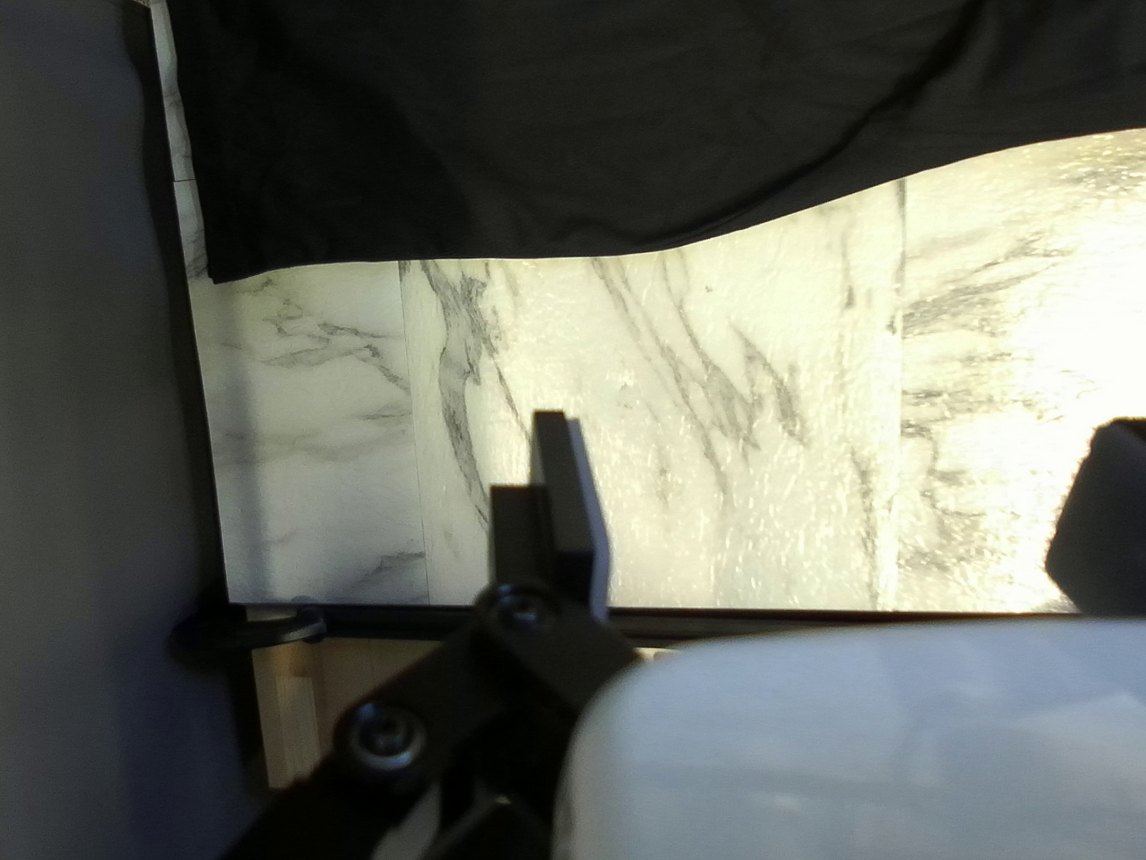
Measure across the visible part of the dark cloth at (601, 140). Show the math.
Actual size ≈ 51.3 cm
Edges: (192, 140), (1042, 140)
Size in pixels = 1042 − 192 = 850 px
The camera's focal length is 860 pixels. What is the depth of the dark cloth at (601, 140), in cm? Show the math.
Depth = focal length × actual size ÷ size in pixels = 860 × 51.3 ÷ 850 = 51.9 cm
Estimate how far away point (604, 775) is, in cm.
7.0
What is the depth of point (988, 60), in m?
0.46
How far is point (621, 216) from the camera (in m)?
0.53
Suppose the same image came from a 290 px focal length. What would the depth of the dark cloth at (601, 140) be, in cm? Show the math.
Depth = focal length × actual size ÷ size in pixels = 290 × 51.3 ÷ 850 = 17.5 cm
